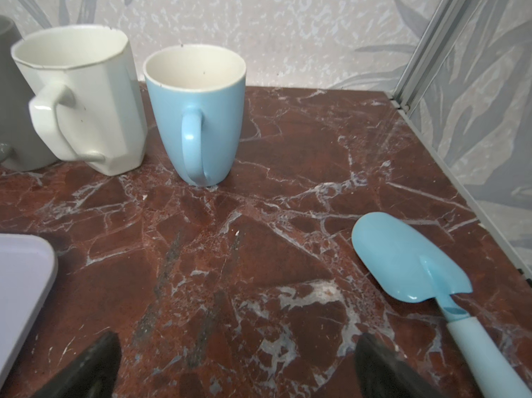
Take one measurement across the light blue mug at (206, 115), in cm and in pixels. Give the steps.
Real span ≈ 7.3 cm
Endpoints: (153, 112), (242, 118)
Apparent span = √((242 - 153)² + (118 - 112)²) = 89 px
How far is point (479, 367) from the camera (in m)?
0.15
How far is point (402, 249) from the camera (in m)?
0.20
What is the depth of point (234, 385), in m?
0.15
